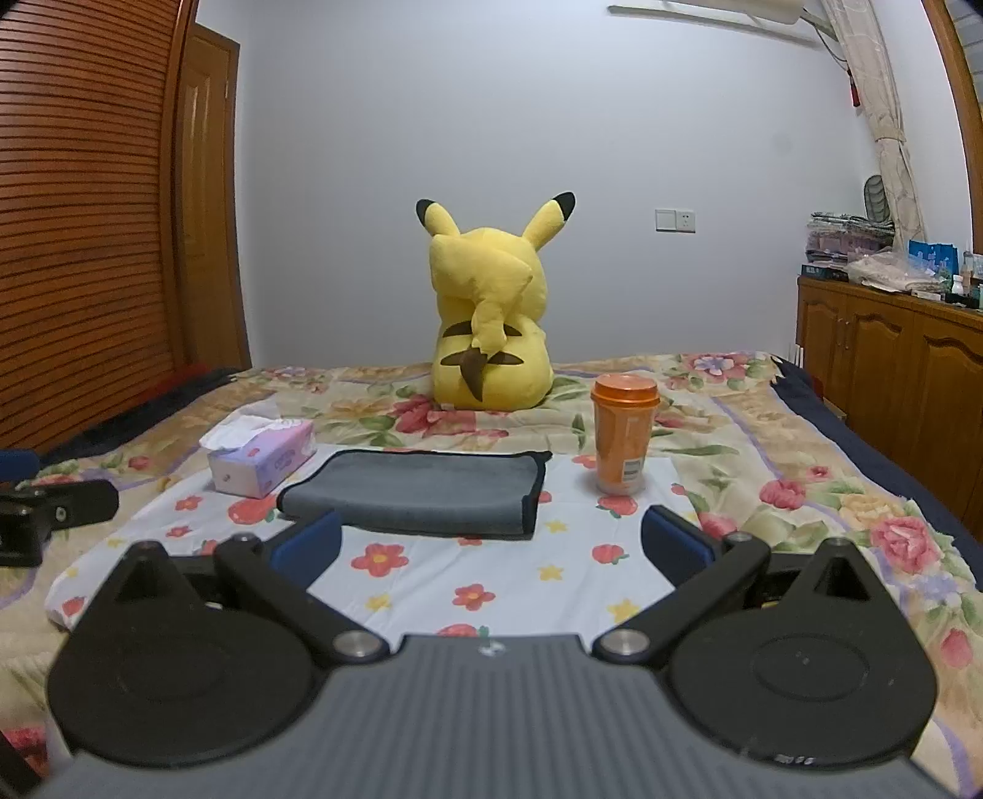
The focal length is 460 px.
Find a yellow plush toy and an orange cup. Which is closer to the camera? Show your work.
Yellow plush toy: pixel (486, 273), depth ≈ 78.1 cm
Orange cup: pixel (626, 401), depth ≈ 48.3 cm
Comparison: 48.3 < 78.1
Answer: orange cup
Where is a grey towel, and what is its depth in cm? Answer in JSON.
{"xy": [391, 492], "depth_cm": 51.3}
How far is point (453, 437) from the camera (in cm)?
76.5
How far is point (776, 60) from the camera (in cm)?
127.8
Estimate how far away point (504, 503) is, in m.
0.464
